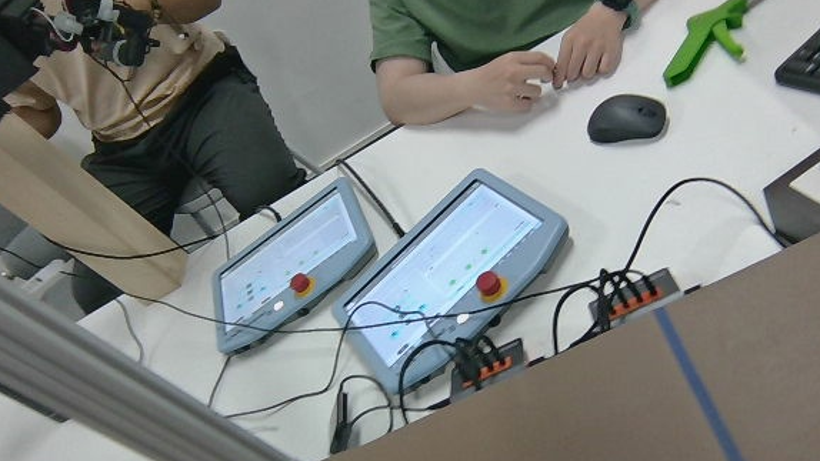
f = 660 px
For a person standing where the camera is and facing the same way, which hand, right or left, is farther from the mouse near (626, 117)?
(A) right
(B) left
(B) left
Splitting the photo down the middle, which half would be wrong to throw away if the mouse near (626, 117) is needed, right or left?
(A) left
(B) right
(B) right
